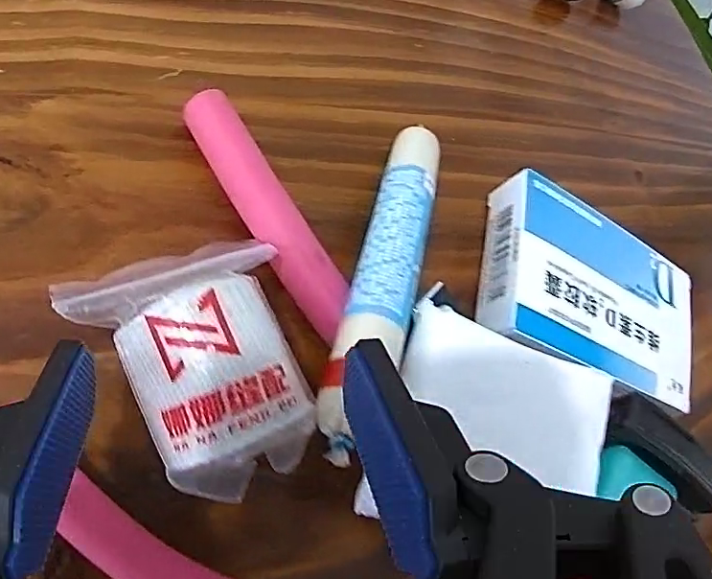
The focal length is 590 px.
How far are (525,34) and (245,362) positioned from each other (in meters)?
0.247

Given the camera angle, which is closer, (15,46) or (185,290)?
(185,290)

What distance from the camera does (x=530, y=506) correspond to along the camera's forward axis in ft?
0.257

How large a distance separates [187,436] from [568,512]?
8.0 centimetres

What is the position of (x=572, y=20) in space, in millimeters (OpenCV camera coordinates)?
(141, -155, 318)

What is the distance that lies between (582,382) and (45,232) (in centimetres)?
16.4

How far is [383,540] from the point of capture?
16.8cm

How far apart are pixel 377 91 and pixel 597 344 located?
126 mm

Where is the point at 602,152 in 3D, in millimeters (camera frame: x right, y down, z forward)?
(130, -64, 281)

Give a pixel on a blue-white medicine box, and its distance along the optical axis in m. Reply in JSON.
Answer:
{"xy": [589, 292], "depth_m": 0.206}

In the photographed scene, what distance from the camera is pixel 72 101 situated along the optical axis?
0.526 feet

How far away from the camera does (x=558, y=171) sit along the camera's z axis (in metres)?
0.257

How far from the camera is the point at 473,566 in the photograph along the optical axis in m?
0.073

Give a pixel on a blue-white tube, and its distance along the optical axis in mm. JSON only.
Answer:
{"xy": [388, 254], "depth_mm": 164}

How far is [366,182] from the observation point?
20.3cm

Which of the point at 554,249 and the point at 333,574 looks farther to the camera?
the point at 554,249

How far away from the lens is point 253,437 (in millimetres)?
124

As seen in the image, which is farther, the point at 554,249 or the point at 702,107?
the point at 702,107

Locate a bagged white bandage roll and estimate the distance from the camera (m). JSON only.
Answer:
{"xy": [216, 379], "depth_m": 0.124}

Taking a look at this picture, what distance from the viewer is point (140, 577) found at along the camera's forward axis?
0.401 ft
